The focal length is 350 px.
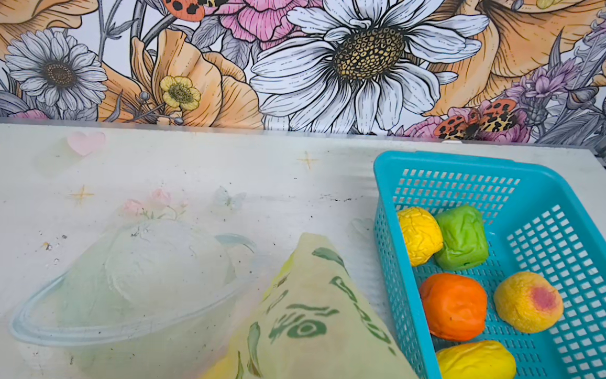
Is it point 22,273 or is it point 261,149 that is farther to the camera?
point 261,149

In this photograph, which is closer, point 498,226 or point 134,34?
point 134,34

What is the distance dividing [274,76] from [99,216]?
31.3 cm

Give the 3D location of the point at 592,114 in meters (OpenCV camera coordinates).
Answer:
(0.538, -0.127, 0.729)

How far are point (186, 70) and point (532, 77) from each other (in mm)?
563

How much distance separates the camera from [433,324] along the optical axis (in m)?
0.401

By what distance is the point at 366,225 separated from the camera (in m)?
0.518

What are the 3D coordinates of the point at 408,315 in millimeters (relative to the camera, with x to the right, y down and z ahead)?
(102, 116, 349)

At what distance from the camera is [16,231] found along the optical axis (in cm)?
39.4

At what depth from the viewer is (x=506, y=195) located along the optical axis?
518 millimetres

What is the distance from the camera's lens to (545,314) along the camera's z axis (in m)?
0.423

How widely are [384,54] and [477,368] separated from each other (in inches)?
16.13

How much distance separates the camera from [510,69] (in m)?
0.618

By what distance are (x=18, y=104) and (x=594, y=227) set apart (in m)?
0.801

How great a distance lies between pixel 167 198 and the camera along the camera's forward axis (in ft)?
1.546

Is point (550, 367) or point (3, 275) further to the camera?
point (550, 367)

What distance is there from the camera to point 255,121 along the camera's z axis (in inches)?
23.88

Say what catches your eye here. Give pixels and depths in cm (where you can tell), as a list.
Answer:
- turquoise perforated basket (400,262): 36.1 cm
- printed film (331,350)
